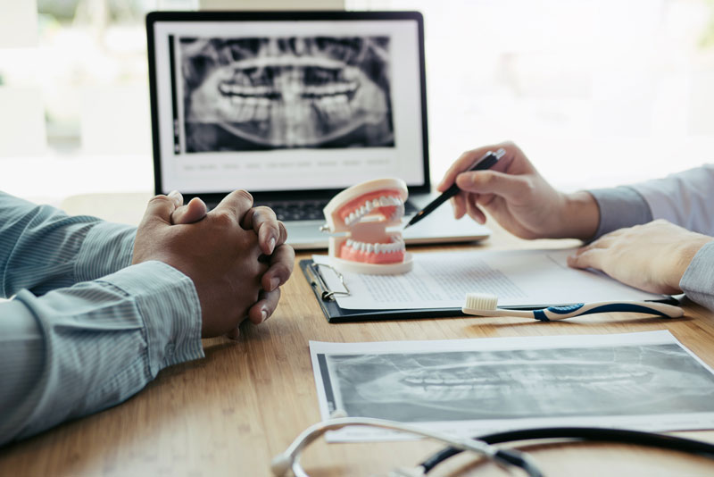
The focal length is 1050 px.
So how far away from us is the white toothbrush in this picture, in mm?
832 mm.
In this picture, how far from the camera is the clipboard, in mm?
That's 834 mm.
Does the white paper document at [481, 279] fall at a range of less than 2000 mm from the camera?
yes
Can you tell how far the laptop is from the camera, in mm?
Its depth is about 1216 mm.
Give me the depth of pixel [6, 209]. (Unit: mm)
Roughly 917 mm.
